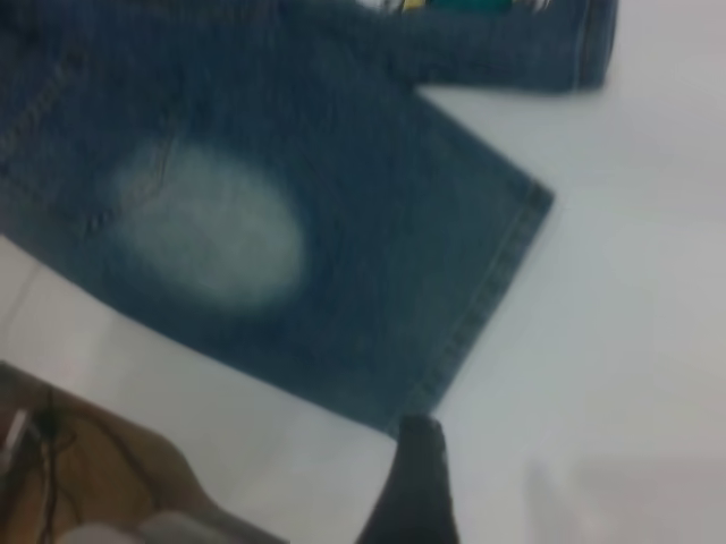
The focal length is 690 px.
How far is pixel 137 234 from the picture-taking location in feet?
1.565

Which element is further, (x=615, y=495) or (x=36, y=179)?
(x=36, y=179)

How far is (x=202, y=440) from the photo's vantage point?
0.439 metres

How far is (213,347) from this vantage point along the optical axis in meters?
0.450

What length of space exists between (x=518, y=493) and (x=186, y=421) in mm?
209

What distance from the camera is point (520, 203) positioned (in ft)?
1.414

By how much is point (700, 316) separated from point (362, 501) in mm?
221

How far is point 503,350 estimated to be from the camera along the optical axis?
16.19 inches

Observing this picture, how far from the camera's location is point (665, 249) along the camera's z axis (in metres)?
0.406

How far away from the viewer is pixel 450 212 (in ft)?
1.445

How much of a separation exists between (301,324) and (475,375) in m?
0.115

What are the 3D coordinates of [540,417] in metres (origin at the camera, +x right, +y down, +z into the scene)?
(0.105, 0.080, 0.398)

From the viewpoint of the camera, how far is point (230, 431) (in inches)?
17.16

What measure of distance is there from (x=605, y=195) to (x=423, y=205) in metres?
0.110

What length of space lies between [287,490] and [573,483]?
16.7 cm

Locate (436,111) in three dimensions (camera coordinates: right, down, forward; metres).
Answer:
(0.053, -0.111, 0.459)

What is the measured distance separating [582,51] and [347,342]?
24.2 centimetres

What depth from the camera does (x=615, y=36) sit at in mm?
447

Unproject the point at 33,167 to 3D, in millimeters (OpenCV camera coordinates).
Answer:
(-232, -80, 501)
